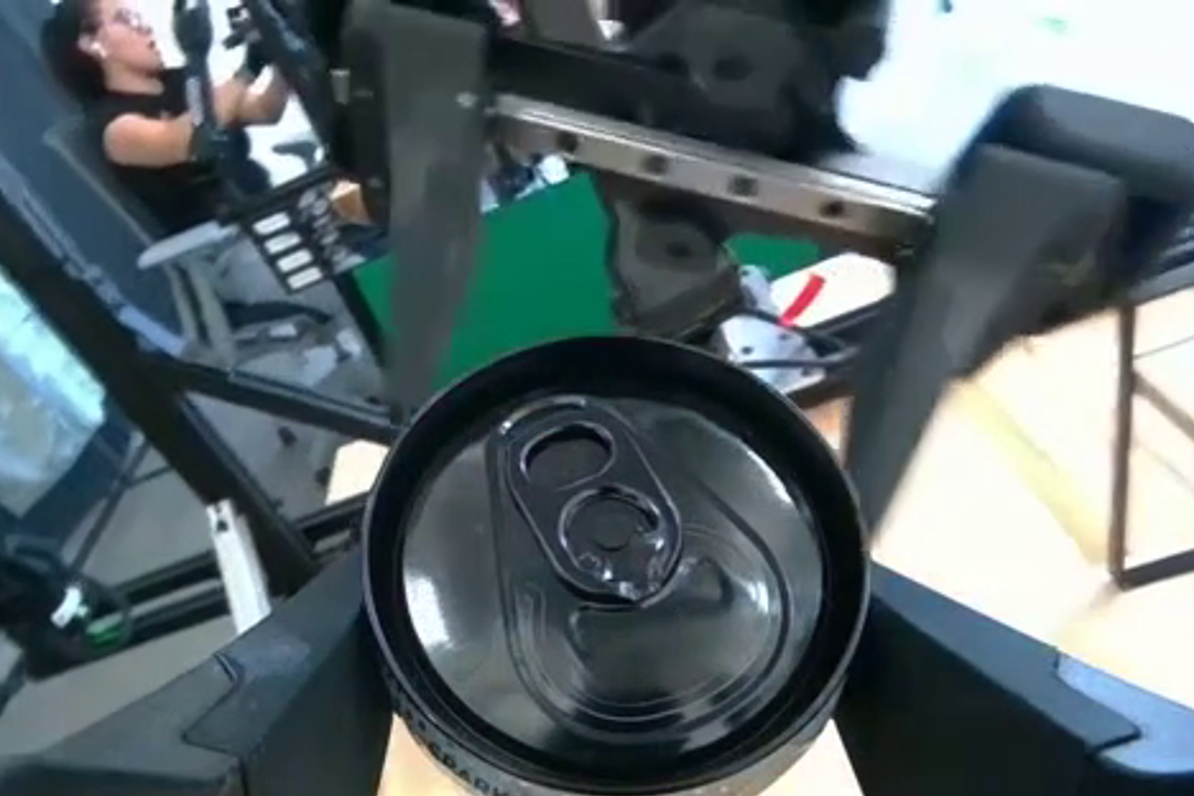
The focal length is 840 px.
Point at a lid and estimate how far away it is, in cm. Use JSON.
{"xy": [613, 570], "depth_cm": 8.5}
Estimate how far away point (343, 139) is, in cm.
19.1
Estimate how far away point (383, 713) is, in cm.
9.3
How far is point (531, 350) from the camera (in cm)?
9.7
